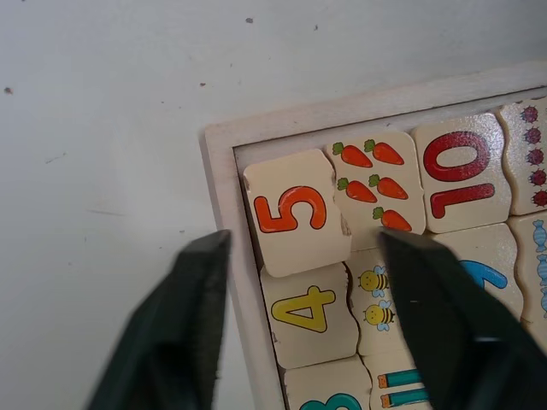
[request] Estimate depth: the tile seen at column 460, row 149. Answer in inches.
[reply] 4.2
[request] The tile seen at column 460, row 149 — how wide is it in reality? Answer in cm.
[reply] 2.6
